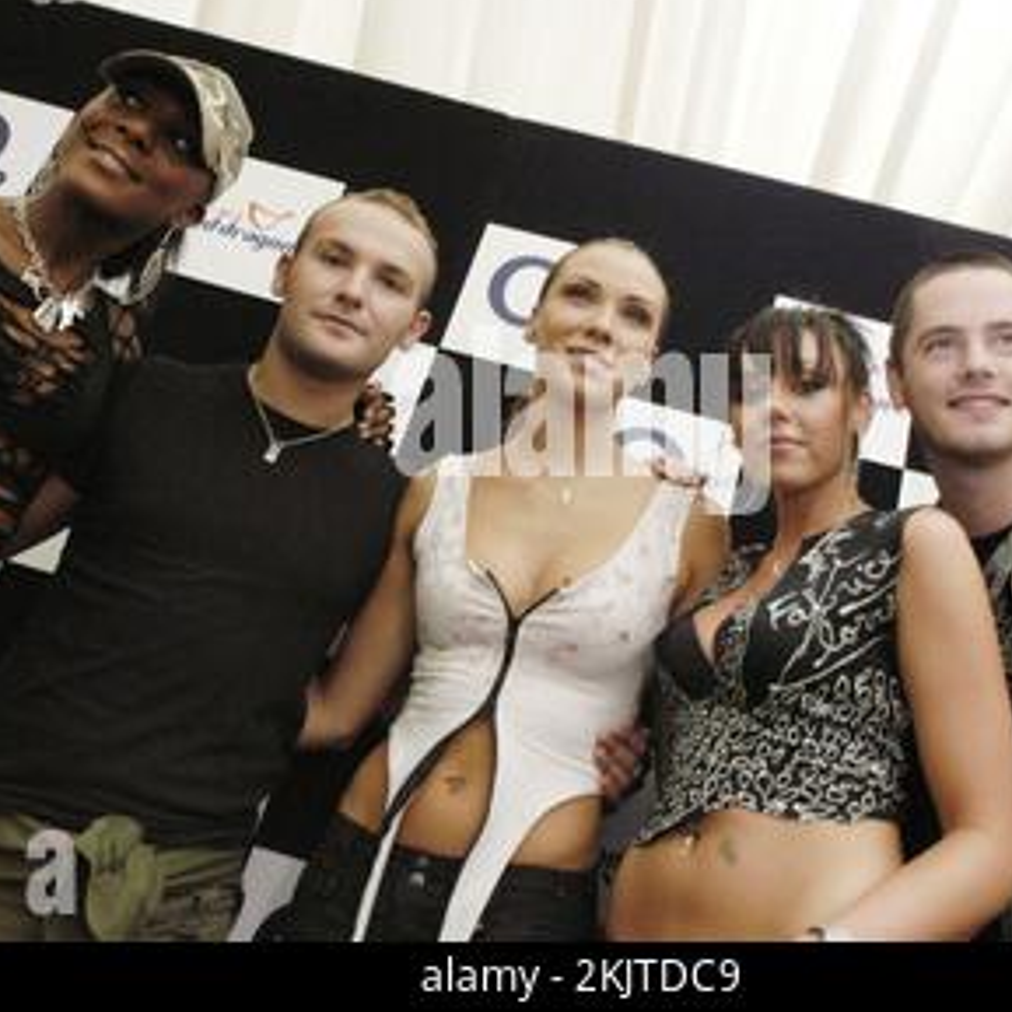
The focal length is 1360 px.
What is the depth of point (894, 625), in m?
1.504
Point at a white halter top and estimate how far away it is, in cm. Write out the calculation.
Position in the image: (523, 677)
Edge pixels: (362, 936), (660, 484)
Size in pixels = √((660 - 362)² + (936 - 484)²) = 541 px
True size ≈ 63.9 cm
Depth = focal length · true size / size in pixels = 1360 · 63.9 / 541 = 160.6 cm
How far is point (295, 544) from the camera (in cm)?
167.5
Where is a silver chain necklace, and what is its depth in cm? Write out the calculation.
Position in the image: (40, 281)
Edge pixels: (12, 204), (68, 327)
Size in pixels = √((68 - 12)² + (327 - 204)²) = 135 px
True size ≈ 16.7 cm
Depth = focal length · true size / size in pixels = 1360 · 16.7 / 135 = 168.2 cm
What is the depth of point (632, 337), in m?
1.840
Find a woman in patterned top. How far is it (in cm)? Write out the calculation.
Position in the image: (828, 695)
Edge pixels: (828, 309), (828, 933)
Size in pixels = 933 - 309 = 624 px
True size ≈ 67.4 cm
Depth = focal length · true size / size in pixels = 1360 · 67.4 / 624 = 146.9 cm
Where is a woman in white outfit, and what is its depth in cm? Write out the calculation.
Position in the image: (509, 646)
Edge pixels: (411, 933), (642, 253)
Size in pixels = √((642 - 411)² + (933 - 253)²) = 718 px
True size ≈ 85.6 cm
Depth = focal length · true size / size in pixels = 1360 · 85.6 / 718 = 162.1 cm
